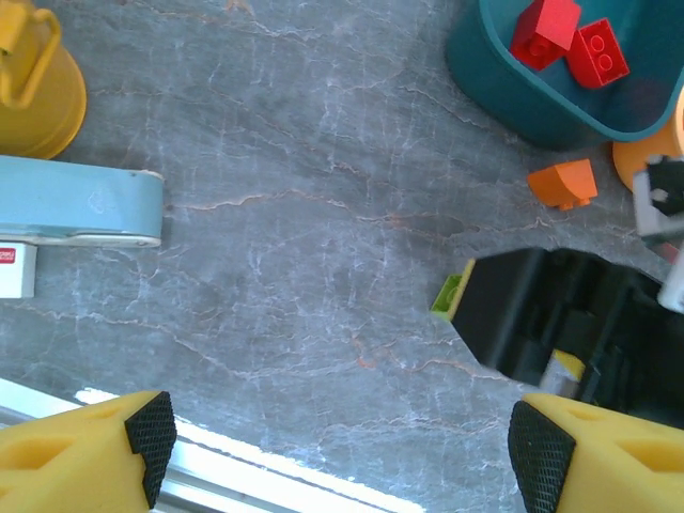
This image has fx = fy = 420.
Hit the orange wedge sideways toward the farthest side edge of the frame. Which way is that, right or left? left
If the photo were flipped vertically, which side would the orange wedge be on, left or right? right
